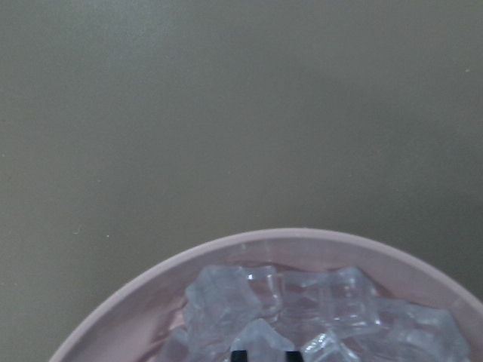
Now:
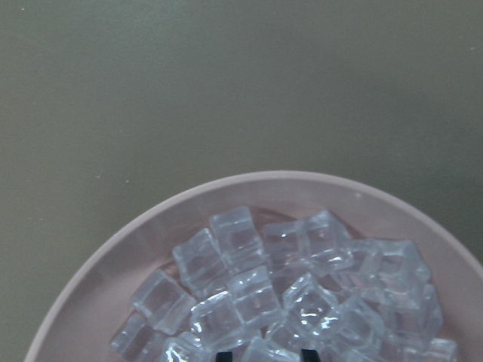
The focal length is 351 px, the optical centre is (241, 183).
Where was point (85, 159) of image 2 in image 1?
[61, 214]
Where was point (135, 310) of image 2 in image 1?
out of view
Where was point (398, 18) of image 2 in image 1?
[388, 43]
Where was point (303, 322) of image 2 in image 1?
out of view
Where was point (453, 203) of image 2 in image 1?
[459, 238]
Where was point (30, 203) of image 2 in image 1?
[3, 266]
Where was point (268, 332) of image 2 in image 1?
out of view
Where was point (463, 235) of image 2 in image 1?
[472, 273]
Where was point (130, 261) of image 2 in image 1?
[115, 327]
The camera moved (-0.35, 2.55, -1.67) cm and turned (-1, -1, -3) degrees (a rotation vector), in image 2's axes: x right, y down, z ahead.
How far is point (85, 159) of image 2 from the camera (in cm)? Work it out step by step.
Match in image 1: (61, 214)
Lens distortion: small
With the camera's turn undone = (61, 214) rotated by (1, 1, 3) degrees = (68, 198)
Parallax in y = 198 − 159 = 39 px
Pixels from centre = 198 − 183 = 15 px
Depth = (focal length × move down − pixels from centre × move ahead) ÷ parallax = (351 × 2.55 − 15 × (-1.67)) ÷ 39 = (895.05 − (-25.05)) ÷ 39 = 920.1 ÷ 39 = 23.6 cm
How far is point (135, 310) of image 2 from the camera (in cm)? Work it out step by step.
Match in image 1: out of view, so can't triangulate
Depth ≈ 19.5 cm
